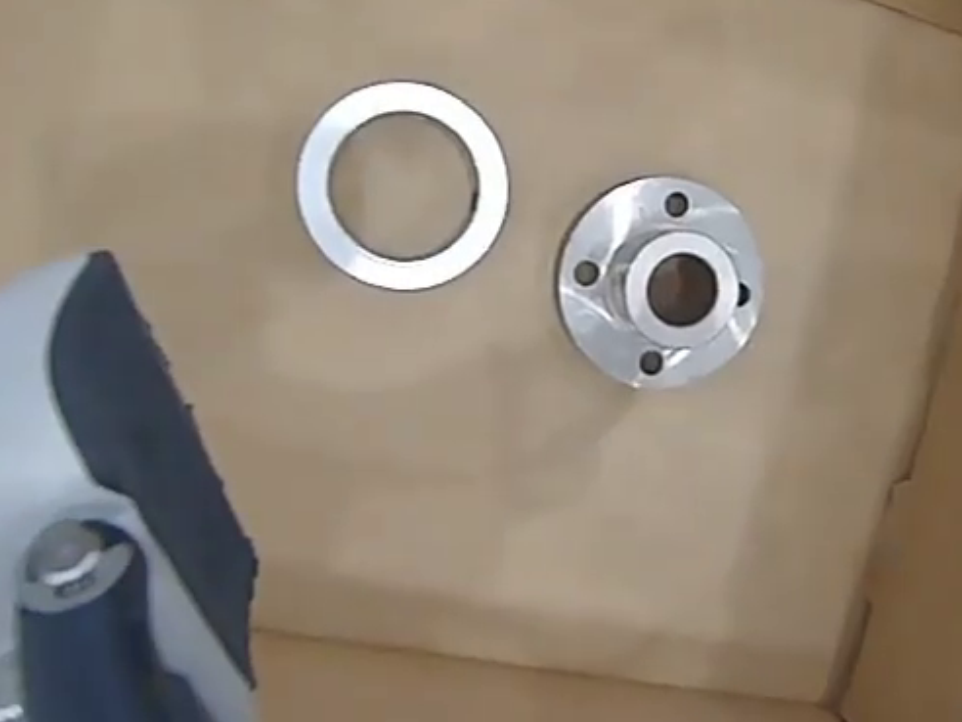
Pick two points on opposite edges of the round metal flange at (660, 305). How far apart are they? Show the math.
Actual size: about 5.5 cm
Opposite edges: (660, 177), (660, 388)
Size in the image = 388 - 177 = 211 px
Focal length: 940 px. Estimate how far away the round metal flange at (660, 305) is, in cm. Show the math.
Distance from the camera = focal length * actual size / size in the image = 940 * 5.5 / 211 = 24.5 cm
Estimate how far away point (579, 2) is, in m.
0.24
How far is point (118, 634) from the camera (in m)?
0.07
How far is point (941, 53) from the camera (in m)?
0.26
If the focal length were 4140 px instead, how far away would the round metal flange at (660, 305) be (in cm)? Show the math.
Distance from the camera = focal length * actual size / size in the image = 4140 * 5.5 / 211 = 107.9 cm
